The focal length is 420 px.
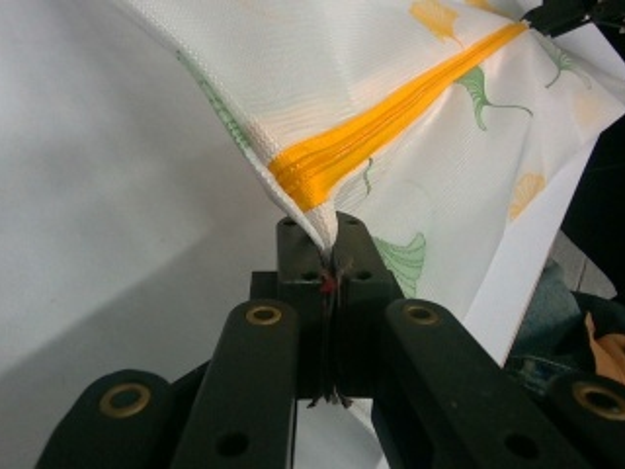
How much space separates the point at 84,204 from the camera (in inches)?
4.57

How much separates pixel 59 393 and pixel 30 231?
42mm

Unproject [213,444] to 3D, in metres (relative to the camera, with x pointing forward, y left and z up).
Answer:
(0.048, 0.011, -0.024)

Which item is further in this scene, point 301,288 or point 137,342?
point 137,342

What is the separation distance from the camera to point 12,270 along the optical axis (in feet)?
0.33

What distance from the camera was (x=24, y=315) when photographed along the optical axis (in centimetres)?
9.8

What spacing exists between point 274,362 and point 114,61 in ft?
0.41

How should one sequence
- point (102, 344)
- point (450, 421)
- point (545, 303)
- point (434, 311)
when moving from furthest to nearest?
point (545, 303)
point (102, 344)
point (434, 311)
point (450, 421)

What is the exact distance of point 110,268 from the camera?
115 mm

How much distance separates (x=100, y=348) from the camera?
0.11 m

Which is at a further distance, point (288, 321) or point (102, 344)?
point (102, 344)

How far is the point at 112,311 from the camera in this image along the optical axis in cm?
11.1

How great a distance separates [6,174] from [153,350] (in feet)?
0.20

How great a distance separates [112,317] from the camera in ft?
0.36

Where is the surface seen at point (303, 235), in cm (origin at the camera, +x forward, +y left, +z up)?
(10.1, 0.2, 0.0)

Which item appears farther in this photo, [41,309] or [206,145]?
[206,145]

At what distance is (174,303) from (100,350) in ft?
0.08

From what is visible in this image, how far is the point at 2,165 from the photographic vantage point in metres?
0.11

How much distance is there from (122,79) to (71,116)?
2.4 cm

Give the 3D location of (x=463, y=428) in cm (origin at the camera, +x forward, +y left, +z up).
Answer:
(5.1, -1.8, -2.3)

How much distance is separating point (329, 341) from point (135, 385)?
0.130 feet

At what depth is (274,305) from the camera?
0.246 ft

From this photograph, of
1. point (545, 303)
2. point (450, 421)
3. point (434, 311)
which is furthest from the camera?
point (545, 303)
